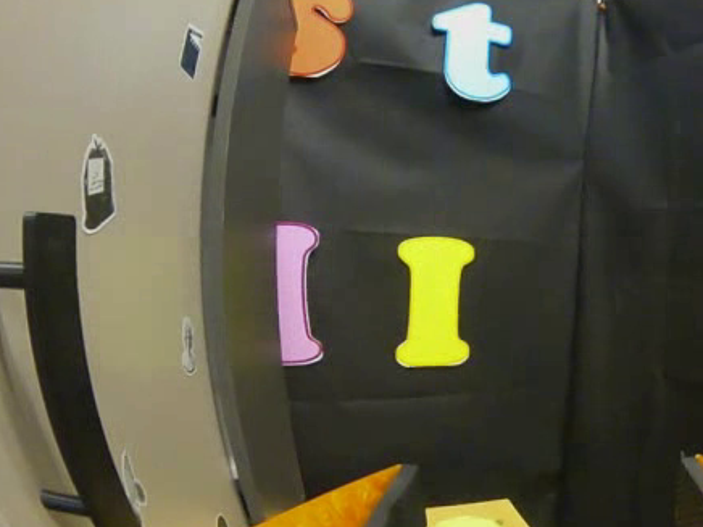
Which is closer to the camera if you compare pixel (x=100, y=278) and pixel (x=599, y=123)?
pixel (x=100, y=278)
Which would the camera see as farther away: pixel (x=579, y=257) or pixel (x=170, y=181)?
pixel (x=579, y=257)
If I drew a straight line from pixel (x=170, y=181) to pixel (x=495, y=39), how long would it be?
990 mm
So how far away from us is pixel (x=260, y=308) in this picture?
635 mm
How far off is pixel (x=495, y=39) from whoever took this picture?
1075 mm
